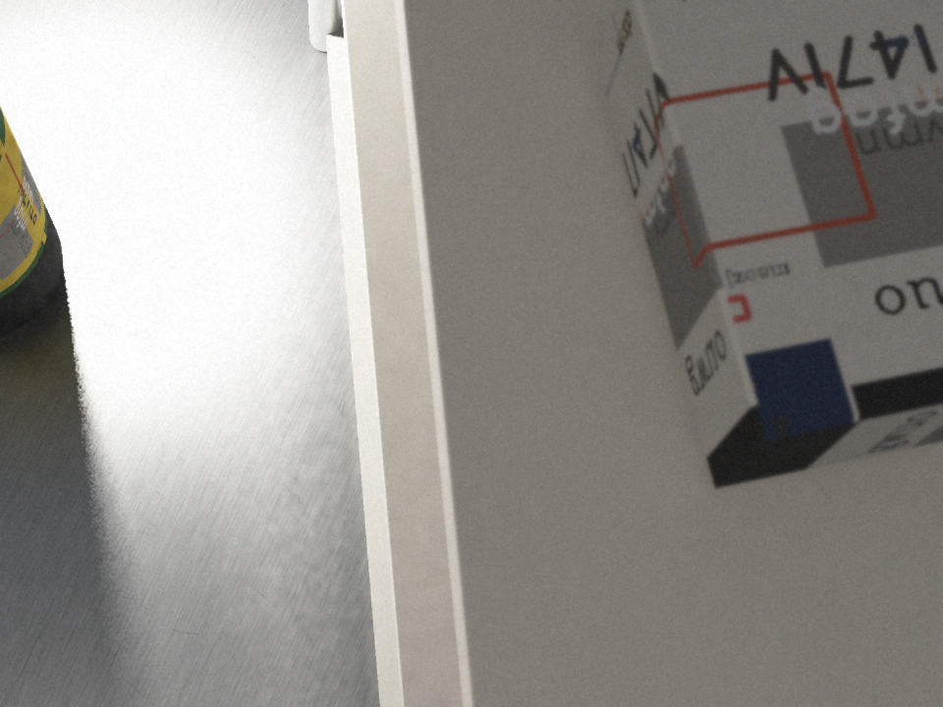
[request] How far back from the lens is the spot at pixel <819, 303>?
[reply] 8.3 in
[request] How far back from the lens is the spot at pixel <317, 13>?
[reply] 29.1 in
[request] How far back from the lens is the spot at pixel <7, 173>?
[reply] 24.2 in
[request] How far back from the lens is the spot at pixel <103, 602>?
[reply] 26.9 in
[request] How far back from the lens is the spot at pixel <933, 102>?
[reply] 8.7 in
